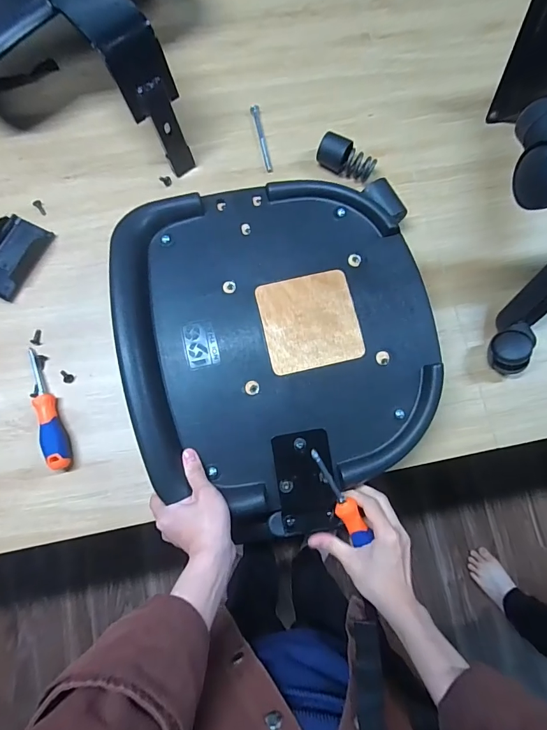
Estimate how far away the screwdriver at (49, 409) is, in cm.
55.9
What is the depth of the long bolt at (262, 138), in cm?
65.9
